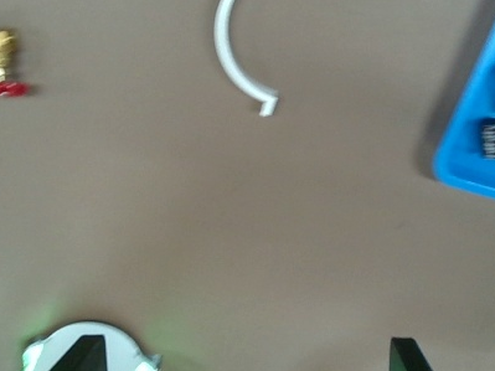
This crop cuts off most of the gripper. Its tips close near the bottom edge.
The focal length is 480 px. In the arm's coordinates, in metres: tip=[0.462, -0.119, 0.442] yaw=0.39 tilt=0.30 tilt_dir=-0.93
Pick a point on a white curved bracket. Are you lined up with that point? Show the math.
White curved bracket: at (256, 89)
Where the gripper would land: (239, 94)
Error right in the picture ~ 0.019 m
Error up in the picture ~ 0.010 m
Picture right, in the arm's axes = (cos(yaw), sin(yaw)) = (cos(0.39), sin(0.39)) = (0.925, 0.380)
Picture up, in the arm's axes = (-sin(yaw), cos(yaw)) = (-0.380, 0.925)
Move = error right * picture right + error up * picture up = 0.019 * (0.925, 0.380) + 0.010 * (-0.380, 0.925) = (0.014, 0.016) m
New position = tip + move = (0.462, -0.119) + (0.014, 0.016) = (0.476, -0.103) m
Distance to move = sqrt(0.014**2 + 0.016**2) = 0.021 m
Lined up (within 0.02 m)? 0.021 >= 0.02, so no
